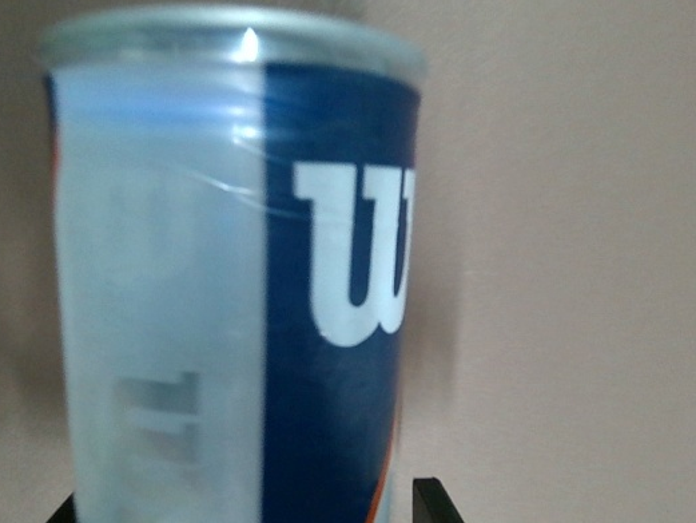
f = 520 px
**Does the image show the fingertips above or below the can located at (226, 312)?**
Below

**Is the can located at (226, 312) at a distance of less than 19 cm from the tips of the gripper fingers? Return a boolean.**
True

